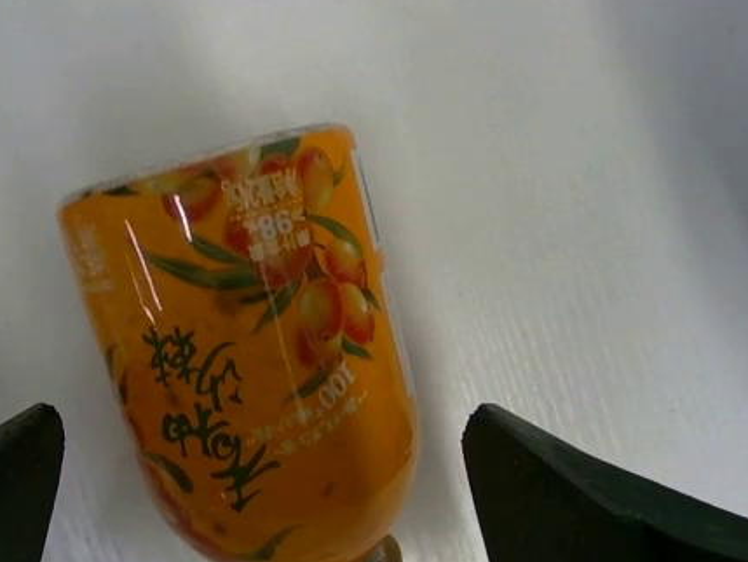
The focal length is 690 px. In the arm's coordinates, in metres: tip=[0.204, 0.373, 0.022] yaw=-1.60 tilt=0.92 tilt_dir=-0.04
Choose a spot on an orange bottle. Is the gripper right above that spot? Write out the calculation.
Orange bottle: at (246, 400)
Spot straight below the gripper: (262, 422)
Error right in the picture ~ -0.003 m
Error up in the picture ~ 0.006 m
Picture right, in the arm's axes = (cos(yaw), sin(yaw)) = (cos(-1.60), sin(-1.60)) = (-0.029, -1.000)
Picture up, in the arm's axes = (-sin(yaw), cos(yaw)) = (1.000, -0.029)
Move = error right * picture right + error up * picture up = -0.003 * (-0.029, -1.000) + 0.006 * (1.000, -0.029) = (0.006, 0.003) m
Goal = tip + move = (0.204, 0.373) + (0.006, 0.003) = (0.210, 0.376) m
Distance to move = sqrt(0.006**2 + 0.003**2) = 0.007 m
Lined up (within 0.02 m)? 0.007 < 0.02, so yes
